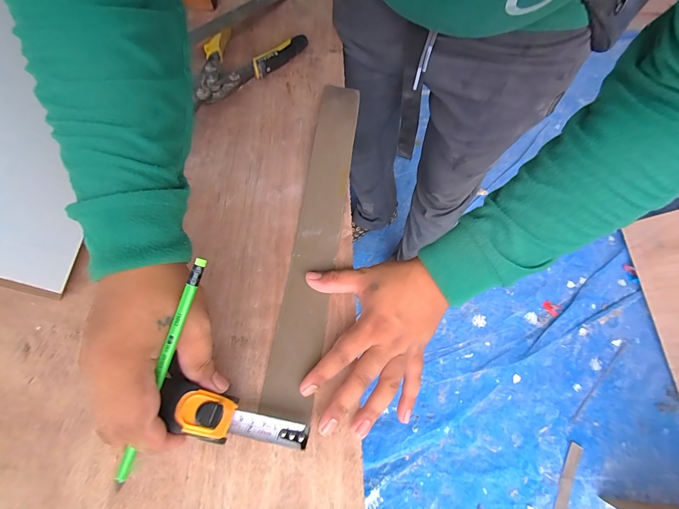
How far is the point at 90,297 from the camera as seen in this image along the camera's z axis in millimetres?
325

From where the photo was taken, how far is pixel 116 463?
26.1cm

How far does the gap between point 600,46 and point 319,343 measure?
526mm

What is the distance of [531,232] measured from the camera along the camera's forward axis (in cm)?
25.9

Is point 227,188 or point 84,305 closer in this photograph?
point 84,305

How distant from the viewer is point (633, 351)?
0.955m

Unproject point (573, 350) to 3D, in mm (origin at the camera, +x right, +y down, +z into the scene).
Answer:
(713, 292, 943)

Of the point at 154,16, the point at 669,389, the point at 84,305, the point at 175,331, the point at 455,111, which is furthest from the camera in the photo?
the point at 669,389

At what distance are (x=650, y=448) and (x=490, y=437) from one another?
0.469m

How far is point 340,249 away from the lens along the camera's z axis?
355 millimetres

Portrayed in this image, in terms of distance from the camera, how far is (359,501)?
25.3cm

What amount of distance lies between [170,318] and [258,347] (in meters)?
0.109

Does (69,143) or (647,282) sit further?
(647,282)

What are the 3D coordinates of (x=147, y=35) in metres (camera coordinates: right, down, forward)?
(-0.140, -0.160, 0.231)

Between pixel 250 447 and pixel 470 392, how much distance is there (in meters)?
0.790

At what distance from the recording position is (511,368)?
2.997 ft

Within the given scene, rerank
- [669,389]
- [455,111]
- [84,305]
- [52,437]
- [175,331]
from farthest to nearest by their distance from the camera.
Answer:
[669,389] → [455,111] → [84,305] → [52,437] → [175,331]

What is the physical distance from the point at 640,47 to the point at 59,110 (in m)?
0.432

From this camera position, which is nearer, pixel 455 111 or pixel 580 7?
pixel 580 7

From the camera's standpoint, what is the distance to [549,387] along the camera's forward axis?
2.947ft

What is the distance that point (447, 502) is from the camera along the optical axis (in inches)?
30.13

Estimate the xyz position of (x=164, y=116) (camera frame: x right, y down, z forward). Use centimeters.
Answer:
(-13.4, -10.6, 24.2)

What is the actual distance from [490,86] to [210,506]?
22.50 inches
